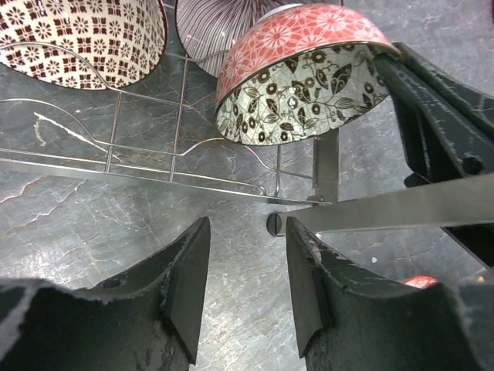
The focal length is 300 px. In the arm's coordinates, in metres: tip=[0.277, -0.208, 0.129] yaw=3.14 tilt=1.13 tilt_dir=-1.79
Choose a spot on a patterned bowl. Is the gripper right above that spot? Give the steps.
Patterned bowl: at (299, 76)
Where the gripper would land: (191, 233)
Offset right in the image: about 0.046 m
Offset up in the image: about 0.101 m
Image right, in the arm's axes = (cos(yaw), sin(yaw)) = (cos(3.14), sin(3.14)) = (-1.000, 0.002)
Image up, in the arm's axes = (-sin(yaw), cos(yaw)) = (-0.002, -1.000)
Move = offset right * image right + offset up * image up = 0.046 * (-1.000, 0.002) + 0.101 * (-0.002, -1.000) = (-0.046, -0.101) m
Goal = tip + move = (0.277, -0.208) + (-0.046, -0.101) = (0.231, -0.309) m
Distance to move = sqrt((-0.046)^2 + (-0.101)^2) = 0.111 m
Lined up (within 0.02 m)? 0.111 >= 0.02, so no
